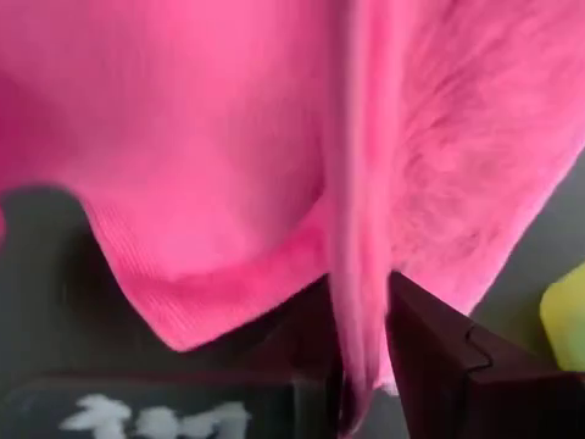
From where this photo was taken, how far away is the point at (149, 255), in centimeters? 15.5 cm
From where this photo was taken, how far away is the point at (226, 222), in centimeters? 15.5 cm
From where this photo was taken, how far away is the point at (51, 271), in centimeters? 17.5 cm
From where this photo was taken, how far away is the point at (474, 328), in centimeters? 6.9 cm
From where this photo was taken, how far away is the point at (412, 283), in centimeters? 9.4 cm
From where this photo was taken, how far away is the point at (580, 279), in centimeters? 16.7 cm
